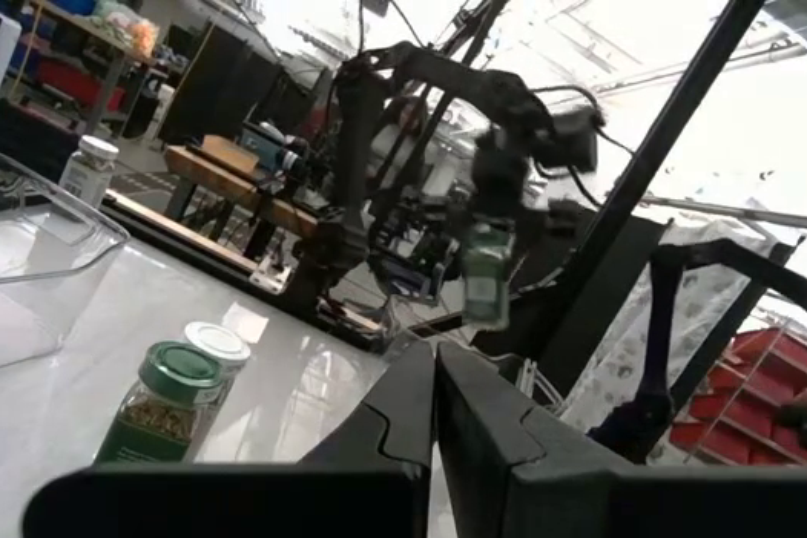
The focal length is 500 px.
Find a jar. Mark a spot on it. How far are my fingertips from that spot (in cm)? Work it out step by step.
Where the fingertips would meet: pixel (437, 367), depth ≈ 11.0 cm
Jar: pixel (164, 419), depth ≈ 26.4 cm
Ahead = object depth − fingertip depth = 26.4 − 11.0 = 15.4 cm
Right of the fingertips ≈ -13.1 cm
Down from the fingertips ≈ 5.5 cm
Straight-line distance = √(ahead² + right² + down²) = √(15.4² + (-13.1)² + 5.5²) = 21.0 cm
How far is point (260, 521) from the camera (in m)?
0.034
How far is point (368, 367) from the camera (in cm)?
74.3
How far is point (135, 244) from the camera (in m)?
0.718
